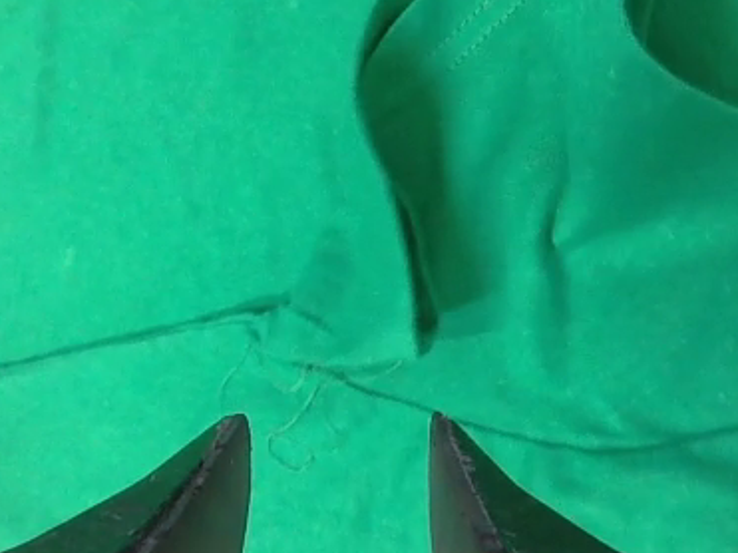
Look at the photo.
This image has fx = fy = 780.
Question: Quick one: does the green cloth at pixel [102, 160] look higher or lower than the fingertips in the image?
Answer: higher

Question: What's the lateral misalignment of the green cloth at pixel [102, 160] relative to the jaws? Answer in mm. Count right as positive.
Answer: -93

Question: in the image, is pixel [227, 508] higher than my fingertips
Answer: no

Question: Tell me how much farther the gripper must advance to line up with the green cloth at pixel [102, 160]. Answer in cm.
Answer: 15.3

